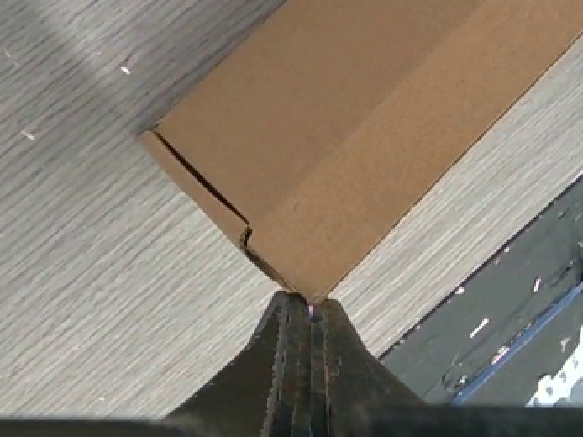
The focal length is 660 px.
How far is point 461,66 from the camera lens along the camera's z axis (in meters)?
0.15

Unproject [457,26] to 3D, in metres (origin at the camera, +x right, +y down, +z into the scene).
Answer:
(0.039, -0.045, 0.152)

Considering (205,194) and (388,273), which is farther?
(388,273)

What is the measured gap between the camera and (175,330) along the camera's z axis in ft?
0.81

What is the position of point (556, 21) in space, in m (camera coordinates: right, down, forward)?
(0.058, -0.043, 0.142)

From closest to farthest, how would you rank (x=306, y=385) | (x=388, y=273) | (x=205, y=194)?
(x=306, y=385) < (x=205, y=194) < (x=388, y=273)

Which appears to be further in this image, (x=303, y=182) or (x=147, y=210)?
(x=147, y=210)

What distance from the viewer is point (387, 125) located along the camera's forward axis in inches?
5.80

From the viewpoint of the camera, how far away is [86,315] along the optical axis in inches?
9.07

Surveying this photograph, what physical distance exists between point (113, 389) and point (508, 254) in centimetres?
19.0

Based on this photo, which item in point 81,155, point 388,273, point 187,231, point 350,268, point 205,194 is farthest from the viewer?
point 388,273

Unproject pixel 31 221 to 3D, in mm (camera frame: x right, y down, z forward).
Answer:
(-81, 1, 210)

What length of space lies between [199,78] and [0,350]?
111 mm

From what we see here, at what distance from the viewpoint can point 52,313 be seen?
0.22 meters

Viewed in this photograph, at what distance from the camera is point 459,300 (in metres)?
0.31

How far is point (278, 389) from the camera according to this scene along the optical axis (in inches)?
3.47

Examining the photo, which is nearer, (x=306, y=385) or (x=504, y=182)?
(x=306, y=385)

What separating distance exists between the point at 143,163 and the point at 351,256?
10.6 cm

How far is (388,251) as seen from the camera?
0.922 feet

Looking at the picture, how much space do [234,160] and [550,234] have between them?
21.0cm

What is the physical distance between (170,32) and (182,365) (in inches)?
4.89

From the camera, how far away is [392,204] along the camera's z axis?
13.9 centimetres

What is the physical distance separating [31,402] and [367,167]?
0.521ft
